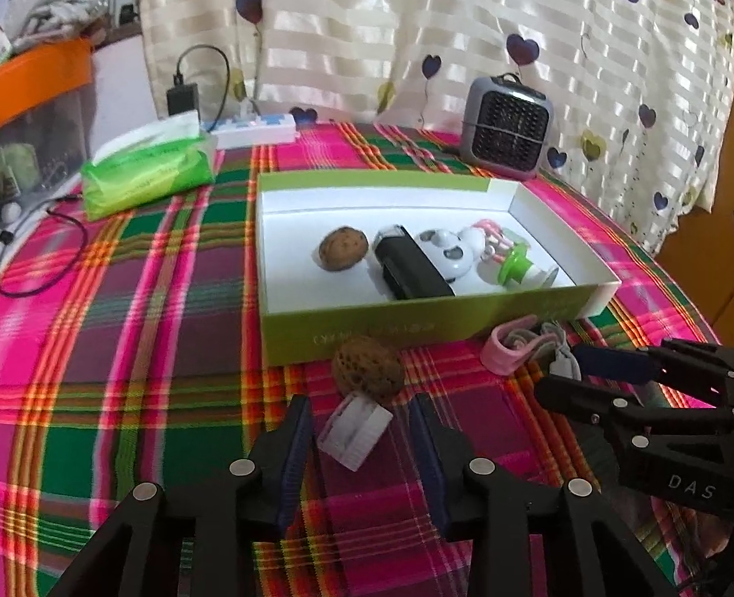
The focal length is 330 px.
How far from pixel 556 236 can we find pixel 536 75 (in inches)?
17.47

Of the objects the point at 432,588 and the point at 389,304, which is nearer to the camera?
the point at 432,588

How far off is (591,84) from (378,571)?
0.810m

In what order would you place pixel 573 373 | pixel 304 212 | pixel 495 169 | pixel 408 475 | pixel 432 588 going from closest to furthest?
pixel 432 588 → pixel 408 475 → pixel 573 373 → pixel 304 212 → pixel 495 169

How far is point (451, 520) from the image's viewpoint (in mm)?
61

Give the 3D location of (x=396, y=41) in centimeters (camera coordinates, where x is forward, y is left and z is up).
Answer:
(40.7, -4.9, 40.4)

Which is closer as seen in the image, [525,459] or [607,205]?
[525,459]

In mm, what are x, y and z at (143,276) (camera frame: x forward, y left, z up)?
(188, 151, 17)

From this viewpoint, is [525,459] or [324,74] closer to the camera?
[525,459]

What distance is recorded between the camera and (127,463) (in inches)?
4.05

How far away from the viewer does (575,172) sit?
1.978 feet

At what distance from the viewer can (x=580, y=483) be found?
61 millimetres

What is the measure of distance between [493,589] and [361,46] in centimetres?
56.9

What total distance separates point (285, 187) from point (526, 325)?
0.193m

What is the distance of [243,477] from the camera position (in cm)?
6.8

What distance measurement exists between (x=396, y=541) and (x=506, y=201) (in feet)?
0.994

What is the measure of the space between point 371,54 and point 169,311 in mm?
474

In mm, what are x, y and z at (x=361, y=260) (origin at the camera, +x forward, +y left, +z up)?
(218, 4, 25)

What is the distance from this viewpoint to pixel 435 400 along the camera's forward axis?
0.150 m

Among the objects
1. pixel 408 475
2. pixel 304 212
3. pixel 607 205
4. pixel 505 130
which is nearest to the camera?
pixel 408 475

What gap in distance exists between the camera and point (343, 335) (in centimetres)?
14.7

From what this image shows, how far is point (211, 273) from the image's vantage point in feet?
0.639

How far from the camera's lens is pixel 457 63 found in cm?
44.2
